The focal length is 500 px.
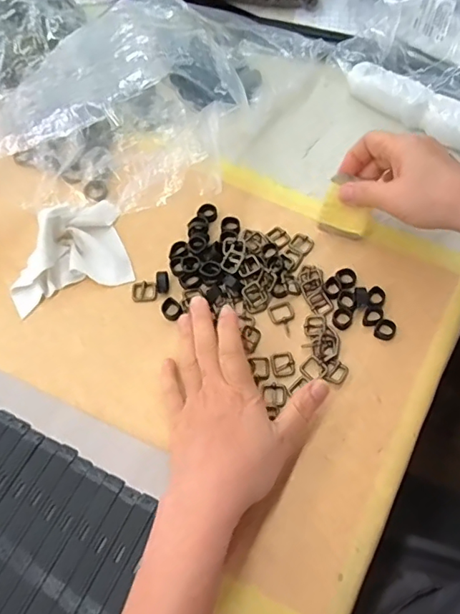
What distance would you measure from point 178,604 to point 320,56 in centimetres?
57.6

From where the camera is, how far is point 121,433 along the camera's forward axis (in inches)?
16.36

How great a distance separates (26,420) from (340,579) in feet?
0.90

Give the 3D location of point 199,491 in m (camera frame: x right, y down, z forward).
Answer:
(-0.018, 0.120, 0.325)

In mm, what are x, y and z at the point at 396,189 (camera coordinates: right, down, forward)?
(139, -98, 405)

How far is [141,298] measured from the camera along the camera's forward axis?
1.567 ft

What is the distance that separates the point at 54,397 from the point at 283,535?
0.721 ft

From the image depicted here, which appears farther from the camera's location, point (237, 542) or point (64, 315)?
point (64, 315)

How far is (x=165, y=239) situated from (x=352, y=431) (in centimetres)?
25.8

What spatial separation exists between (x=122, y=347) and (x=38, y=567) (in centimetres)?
17.8

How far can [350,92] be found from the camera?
1.922 feet

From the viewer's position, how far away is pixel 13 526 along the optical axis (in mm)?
386

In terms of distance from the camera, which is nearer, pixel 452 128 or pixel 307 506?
pixel 307 506

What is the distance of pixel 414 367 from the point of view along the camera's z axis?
0.42m

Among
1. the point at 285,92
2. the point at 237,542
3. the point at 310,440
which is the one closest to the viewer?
the point at 237,542

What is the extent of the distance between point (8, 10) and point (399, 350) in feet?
1.78

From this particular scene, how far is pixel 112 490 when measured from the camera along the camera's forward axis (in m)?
0.39

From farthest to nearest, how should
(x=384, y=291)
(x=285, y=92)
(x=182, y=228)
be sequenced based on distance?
(x=285, y=92), (x=182, y=228), (x=384, y=291)

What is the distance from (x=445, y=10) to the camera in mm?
530

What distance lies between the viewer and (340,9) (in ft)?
2.18

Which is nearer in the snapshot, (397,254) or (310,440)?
(310,440)

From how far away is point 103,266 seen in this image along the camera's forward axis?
0.49 metres

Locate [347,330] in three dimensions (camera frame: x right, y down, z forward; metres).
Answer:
(0.107, 0.021, 0.442)
